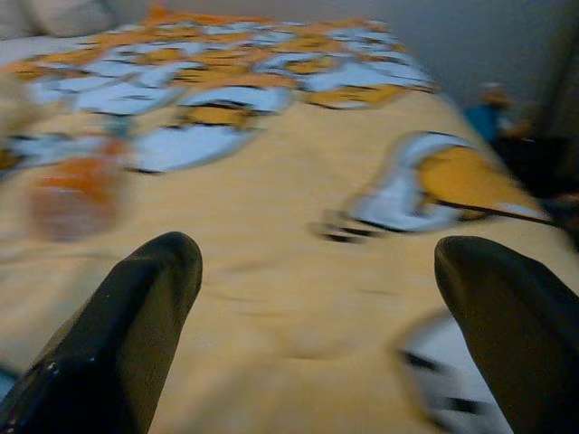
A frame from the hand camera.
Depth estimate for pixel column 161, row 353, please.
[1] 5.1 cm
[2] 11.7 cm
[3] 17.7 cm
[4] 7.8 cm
[4]
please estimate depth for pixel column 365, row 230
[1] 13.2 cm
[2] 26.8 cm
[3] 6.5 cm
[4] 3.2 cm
[2]
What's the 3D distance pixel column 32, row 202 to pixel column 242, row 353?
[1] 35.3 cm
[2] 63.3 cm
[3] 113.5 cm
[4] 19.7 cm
[4]
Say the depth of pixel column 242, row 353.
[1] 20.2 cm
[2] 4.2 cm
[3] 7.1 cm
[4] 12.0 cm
[1]
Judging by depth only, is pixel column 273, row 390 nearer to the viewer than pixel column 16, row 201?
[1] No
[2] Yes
[2]
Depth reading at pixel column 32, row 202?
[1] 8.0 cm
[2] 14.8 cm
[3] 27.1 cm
[3]
